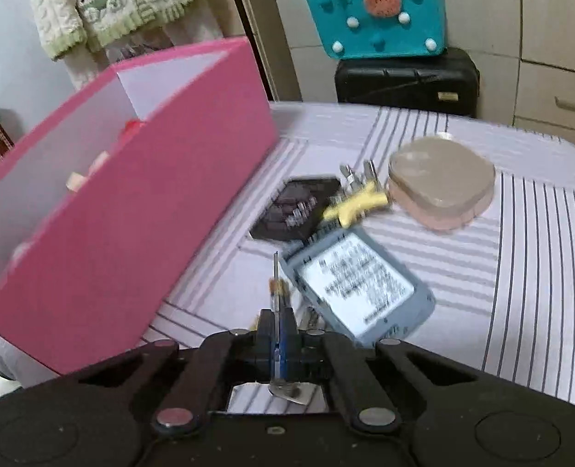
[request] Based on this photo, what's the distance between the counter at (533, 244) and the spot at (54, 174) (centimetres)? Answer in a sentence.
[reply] I get 45.4 centimetres.
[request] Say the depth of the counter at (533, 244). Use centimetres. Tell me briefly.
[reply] Estimated at 20.0 centimetres.
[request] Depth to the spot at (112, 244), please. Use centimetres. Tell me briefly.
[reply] About 18.6 centimetres.
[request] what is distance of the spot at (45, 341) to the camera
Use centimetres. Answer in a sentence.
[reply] The depth is 14.9 centimetres.
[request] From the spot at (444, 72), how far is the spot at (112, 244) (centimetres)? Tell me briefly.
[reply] 76.9 centimetres
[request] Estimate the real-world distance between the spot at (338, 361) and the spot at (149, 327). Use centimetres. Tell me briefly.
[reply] About 18.8 centimetres apart.
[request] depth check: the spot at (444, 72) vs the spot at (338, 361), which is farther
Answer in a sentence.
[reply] I'd go with the spot at (444, 72).
